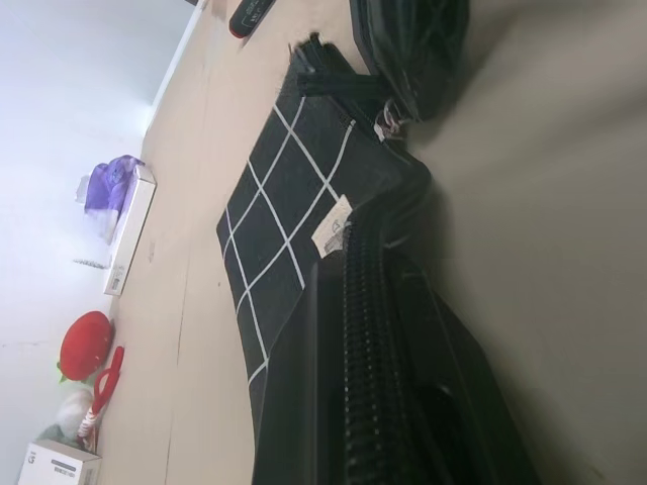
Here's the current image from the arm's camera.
**Question:** What's the distance to pixel (45, 258) from the camera position? Answer in a sentence.
**Answer:** The distance from the camera to pixel (45, 258) comes out to 0.614 m.

**Question:** Based on this photo, what's the distance between pixel (101, 118) and pixel (247, 202)? Answer in a sentence.
**Answer:** The direct distance between pixel (101, 118) and pixel (247, 202) works out to 0.720 m.

**Question:** Work out how much farther pixel (101, 118) lies from the camera than pixel (289, 79) does. Answer in a sentence.
**Answer:** The distance from the camera to pixel (101, 118) exceeds that to pixel (289, 79) by 0.576 m.

